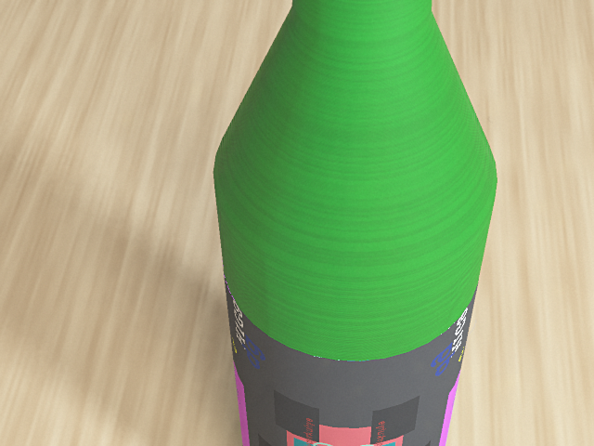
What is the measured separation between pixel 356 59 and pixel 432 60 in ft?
0.066

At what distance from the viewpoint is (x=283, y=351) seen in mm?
277

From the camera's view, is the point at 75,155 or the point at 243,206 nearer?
the point at 243,206

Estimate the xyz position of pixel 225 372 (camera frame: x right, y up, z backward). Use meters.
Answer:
(-0.032, -0.066, -0.445)

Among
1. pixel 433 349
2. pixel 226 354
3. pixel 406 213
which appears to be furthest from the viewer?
pixel 226 354

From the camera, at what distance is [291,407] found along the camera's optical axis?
29.7 centimetres

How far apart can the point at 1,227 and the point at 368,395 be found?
0.919ft

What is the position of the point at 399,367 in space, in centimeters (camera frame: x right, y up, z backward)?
(2.8, -4.0, -27.7)

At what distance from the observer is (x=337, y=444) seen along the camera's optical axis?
30.6 centimetres

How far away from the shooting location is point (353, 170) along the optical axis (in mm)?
231

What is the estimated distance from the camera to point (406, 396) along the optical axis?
0.953 ft

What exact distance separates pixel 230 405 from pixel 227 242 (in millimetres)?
184

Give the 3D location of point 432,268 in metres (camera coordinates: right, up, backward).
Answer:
(0.034, -0.011, -0.248)

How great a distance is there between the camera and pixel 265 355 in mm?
285

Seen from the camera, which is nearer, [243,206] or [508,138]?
[243,206]

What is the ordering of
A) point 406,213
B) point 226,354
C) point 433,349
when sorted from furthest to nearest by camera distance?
point 226,354 > point 433,349 > point 406,213

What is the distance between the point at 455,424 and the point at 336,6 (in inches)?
10.20

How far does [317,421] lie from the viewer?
0.298m

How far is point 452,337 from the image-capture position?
0.932ft

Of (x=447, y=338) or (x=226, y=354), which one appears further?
(x=226, y=354)

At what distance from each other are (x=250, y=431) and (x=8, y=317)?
0.178 m

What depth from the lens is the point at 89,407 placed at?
1.424 ft

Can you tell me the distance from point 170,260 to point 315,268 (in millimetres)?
252
